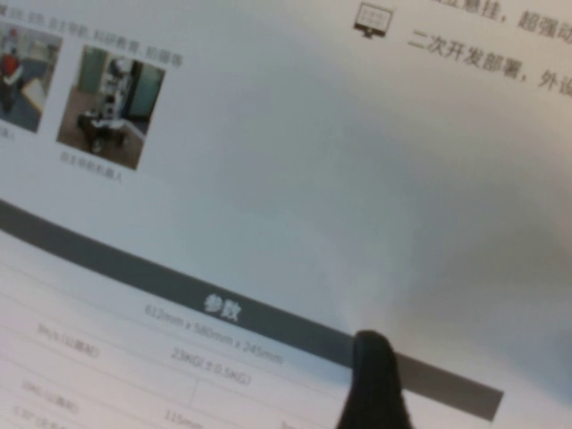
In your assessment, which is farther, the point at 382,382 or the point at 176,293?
the point at 176,293

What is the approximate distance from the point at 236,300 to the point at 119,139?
0.05 meters

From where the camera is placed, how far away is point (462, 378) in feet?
0.42

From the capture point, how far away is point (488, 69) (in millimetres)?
123

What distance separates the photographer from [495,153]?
0.12 meters

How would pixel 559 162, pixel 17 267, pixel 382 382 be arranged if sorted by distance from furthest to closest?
pixel 17 267, pixel 559 162, pixel 382 382

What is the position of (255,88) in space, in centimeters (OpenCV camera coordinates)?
(-0.7, -3.4, 13.3)

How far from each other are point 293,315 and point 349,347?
0.61 inches

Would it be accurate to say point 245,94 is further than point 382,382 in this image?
Yes

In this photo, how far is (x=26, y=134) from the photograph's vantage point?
5.79 inches

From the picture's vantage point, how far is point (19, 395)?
14.9cm

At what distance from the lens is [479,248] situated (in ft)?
0.41

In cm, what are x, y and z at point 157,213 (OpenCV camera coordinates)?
(-3.2, -0.3, 13.9)

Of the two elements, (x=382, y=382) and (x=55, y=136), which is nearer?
(x=382, y=382)

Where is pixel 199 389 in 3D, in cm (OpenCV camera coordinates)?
(-2.1, 4.1, 13.8)

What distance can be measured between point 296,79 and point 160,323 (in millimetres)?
70

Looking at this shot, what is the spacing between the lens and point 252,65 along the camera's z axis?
0.13 m

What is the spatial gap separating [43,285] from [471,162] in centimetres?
11.3

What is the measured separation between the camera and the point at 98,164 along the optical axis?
0.14 m

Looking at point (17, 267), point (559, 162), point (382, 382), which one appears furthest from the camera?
point (17, 267)

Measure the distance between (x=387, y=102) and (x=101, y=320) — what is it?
0.09m

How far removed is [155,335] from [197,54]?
0.236ft

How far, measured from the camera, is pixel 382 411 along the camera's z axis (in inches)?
3.33
